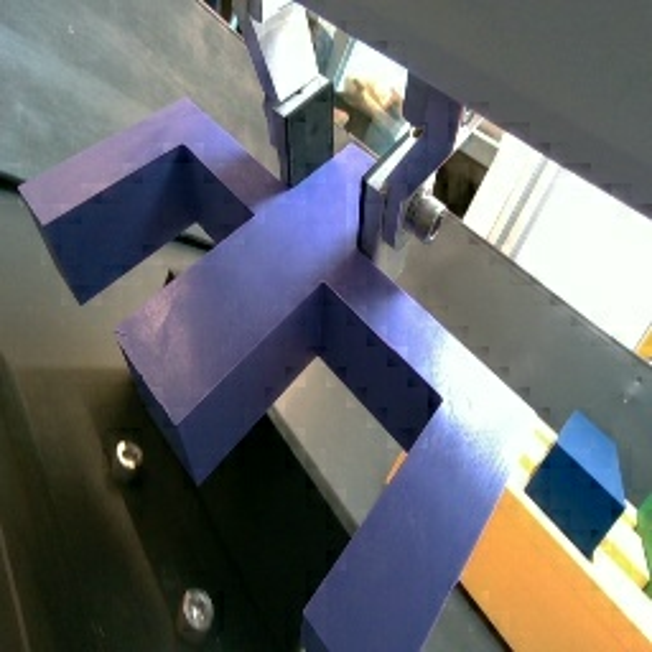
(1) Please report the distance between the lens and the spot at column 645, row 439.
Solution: 41.8 centimetres
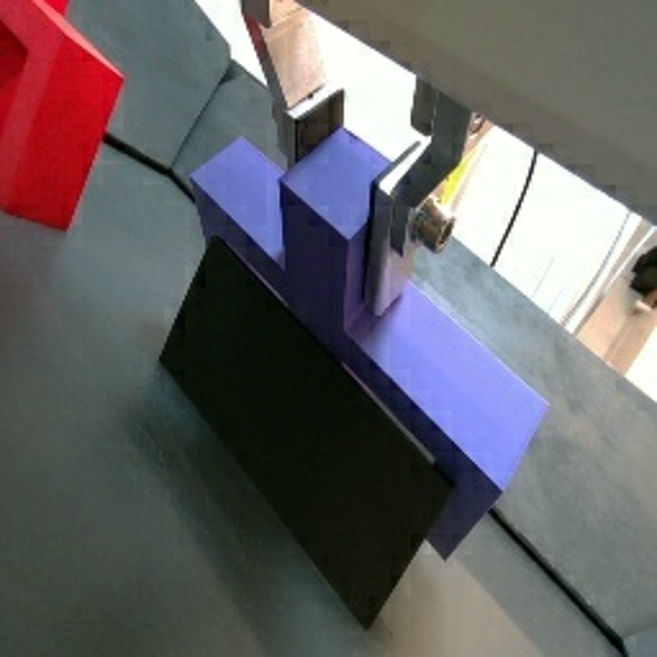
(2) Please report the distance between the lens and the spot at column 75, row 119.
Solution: 18.8 centimetres
